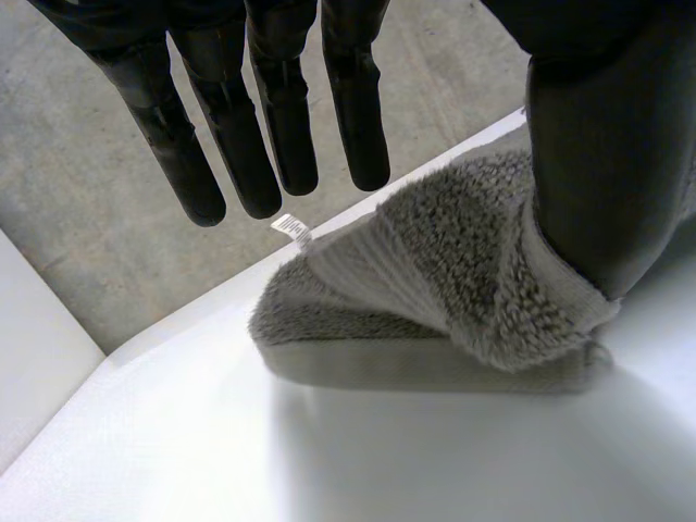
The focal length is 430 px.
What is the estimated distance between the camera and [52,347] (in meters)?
0.490

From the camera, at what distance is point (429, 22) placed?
0.558m

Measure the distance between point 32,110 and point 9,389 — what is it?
0.327m

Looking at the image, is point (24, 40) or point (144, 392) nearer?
point (144, 392)

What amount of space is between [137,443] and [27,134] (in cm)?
44.5

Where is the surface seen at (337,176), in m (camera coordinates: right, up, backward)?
(-0.016, 0.120, -0.584)

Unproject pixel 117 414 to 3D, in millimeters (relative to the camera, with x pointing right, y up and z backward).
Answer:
(-184, -120, -337)

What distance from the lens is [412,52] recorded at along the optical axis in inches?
22.19

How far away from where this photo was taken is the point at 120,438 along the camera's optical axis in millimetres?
290

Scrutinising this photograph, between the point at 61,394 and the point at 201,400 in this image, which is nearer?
the point at 201,400

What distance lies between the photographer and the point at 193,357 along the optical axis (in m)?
0.366

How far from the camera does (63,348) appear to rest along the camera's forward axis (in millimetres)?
505

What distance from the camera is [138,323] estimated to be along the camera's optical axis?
1.917ft

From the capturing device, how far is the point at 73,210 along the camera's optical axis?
54.1 cm

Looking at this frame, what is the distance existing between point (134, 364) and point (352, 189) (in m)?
0.343

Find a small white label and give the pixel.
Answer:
(288,227)

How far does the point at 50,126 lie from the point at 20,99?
0.135ft
